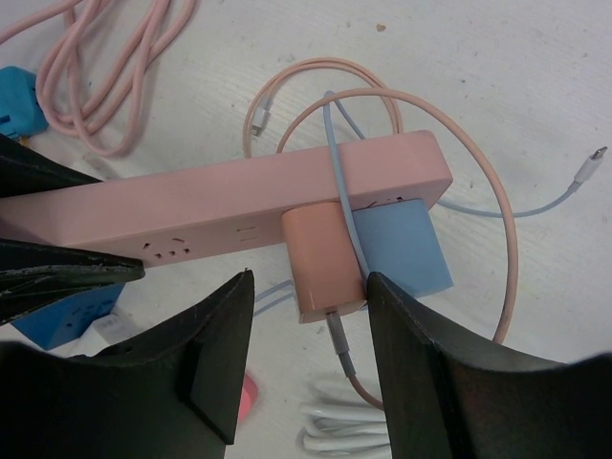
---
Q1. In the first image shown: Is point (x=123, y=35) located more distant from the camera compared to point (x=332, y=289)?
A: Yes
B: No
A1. A

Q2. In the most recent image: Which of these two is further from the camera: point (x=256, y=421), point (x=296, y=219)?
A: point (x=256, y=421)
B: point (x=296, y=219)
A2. A

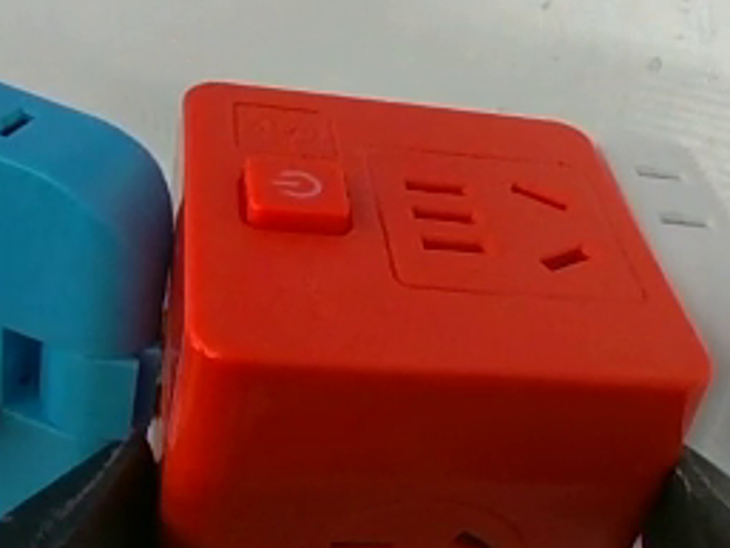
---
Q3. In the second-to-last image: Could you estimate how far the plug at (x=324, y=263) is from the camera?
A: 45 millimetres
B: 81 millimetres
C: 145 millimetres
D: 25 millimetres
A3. C

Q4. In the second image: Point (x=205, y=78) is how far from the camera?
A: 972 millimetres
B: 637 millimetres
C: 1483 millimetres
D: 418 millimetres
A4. D

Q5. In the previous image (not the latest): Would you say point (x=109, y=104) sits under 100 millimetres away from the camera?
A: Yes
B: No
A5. B

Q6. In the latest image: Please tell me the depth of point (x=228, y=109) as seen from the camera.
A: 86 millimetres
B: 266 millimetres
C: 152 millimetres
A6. C

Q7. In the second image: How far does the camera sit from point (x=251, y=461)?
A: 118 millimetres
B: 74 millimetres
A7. A

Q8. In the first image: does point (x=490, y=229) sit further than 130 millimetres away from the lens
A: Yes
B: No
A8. A

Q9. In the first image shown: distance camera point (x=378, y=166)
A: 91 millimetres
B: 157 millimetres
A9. B

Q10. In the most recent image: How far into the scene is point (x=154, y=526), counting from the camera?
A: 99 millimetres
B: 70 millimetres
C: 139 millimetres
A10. C

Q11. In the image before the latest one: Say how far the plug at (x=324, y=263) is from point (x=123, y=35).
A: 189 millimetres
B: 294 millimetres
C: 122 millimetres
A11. B

